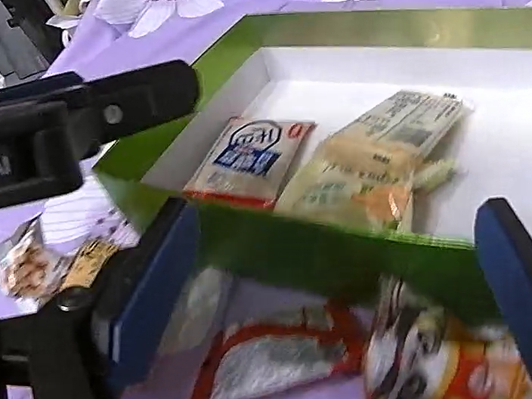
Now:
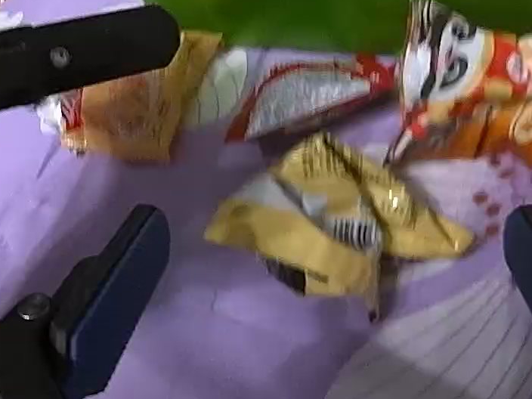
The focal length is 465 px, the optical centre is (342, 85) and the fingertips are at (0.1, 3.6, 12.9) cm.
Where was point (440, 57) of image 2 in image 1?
[403, 356]
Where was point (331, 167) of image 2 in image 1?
out of view
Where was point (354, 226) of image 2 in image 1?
out of view
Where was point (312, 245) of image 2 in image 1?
out of view
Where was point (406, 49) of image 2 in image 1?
[373, 333]
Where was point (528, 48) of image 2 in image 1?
[495, 359]
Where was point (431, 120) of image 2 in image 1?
out of view
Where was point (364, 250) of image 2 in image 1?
out of view
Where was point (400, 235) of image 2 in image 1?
out of view
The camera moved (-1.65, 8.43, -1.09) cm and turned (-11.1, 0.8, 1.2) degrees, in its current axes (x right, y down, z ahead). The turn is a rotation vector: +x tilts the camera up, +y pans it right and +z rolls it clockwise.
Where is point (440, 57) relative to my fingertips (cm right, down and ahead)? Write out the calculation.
In image 1: (403, 356)
Lens distortion: too large to triangulate
Depth ≈ 18.4 cm
Right of the camera = (x − centre x) × depth ÷ focal length = (440 − 342) × 18.4 ÷ 465 = 3.9 cm
Down from the camera = (y − centre y) × depth ÷ focal length = (57 − 85) × 18.4 ÷ 465 = -1.1 cm
From the fingertips = (right, down, depth) − fingertips = (3.9, -1.1, 18.4) − (0.1, 3.6, 12.9) = (3.8, -4.7, 5.5) cm
Would closing now pinch that exact spot? no
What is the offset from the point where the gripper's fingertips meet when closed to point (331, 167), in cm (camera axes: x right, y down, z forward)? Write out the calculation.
In image 1: out of view, so can't triangulate
Depth ≈ 15.1 cm
Right of the camera = (x − centre x) × depth ÷ focal length = (331 − 342) × 15.1 ÷ 465 = -0.4 cm
Down from the camera = (y − centre y) × depth ÷ focal length = (167 − 85) × 15.1 ÷ 465 = 2.7 cm
From the fingertips = (right, down, depth) − fingertips = (-0.4, 2.7, 15.1) − (0.1, 3.6, 12.9) = (-0.5, -0.9, 2.2) cm
Would closing now pinch that exact spot? no
